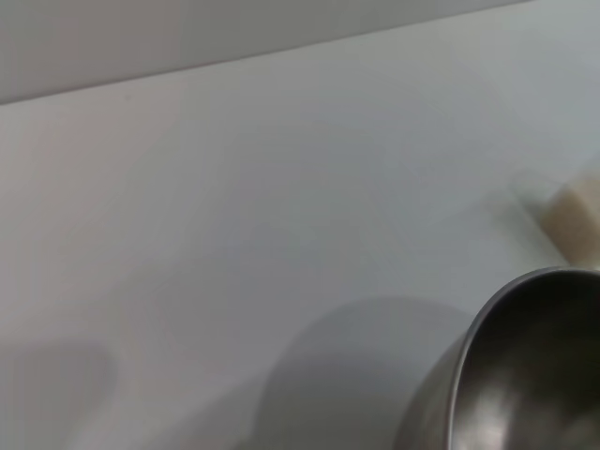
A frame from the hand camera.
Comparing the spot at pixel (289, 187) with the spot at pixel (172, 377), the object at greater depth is the spot at pixel (289, 187).
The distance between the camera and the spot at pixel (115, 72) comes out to 388mm.
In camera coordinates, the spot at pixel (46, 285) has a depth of 301mm.
